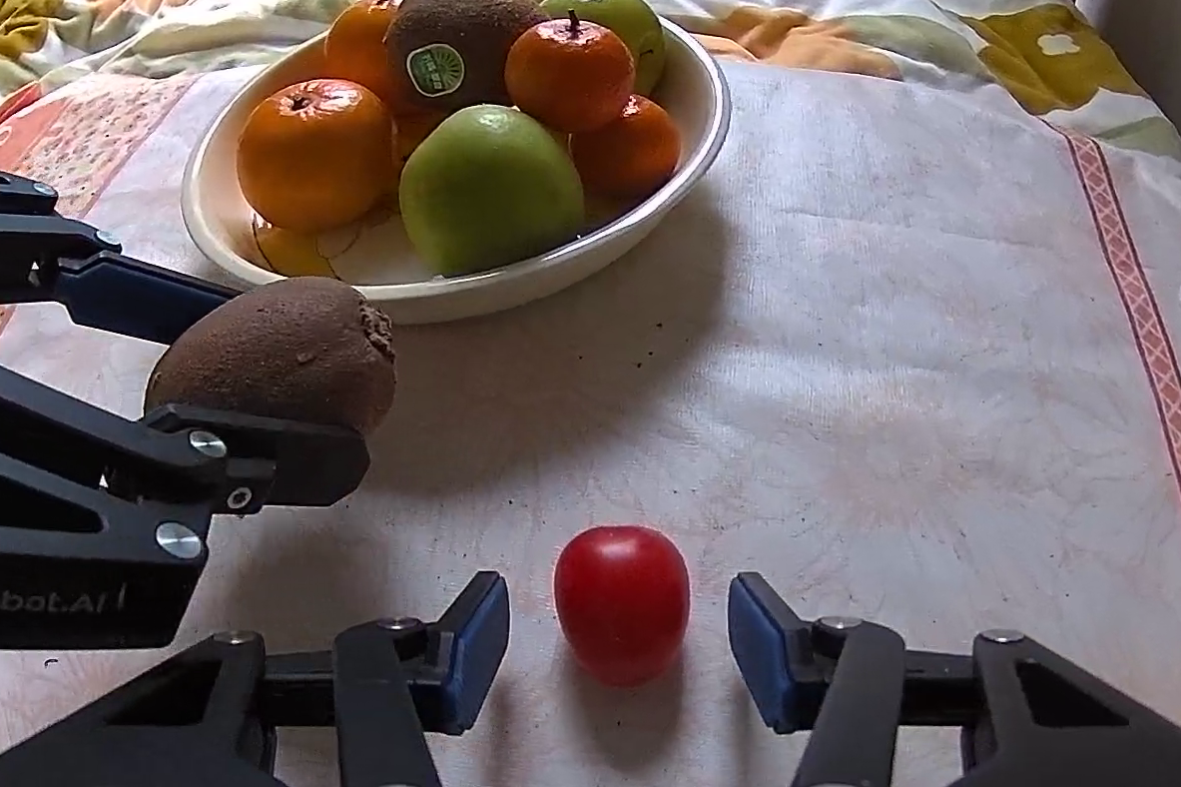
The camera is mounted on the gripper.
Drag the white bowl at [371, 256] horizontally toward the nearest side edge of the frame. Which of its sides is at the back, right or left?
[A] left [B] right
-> [B]
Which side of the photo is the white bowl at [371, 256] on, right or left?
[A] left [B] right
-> [A]
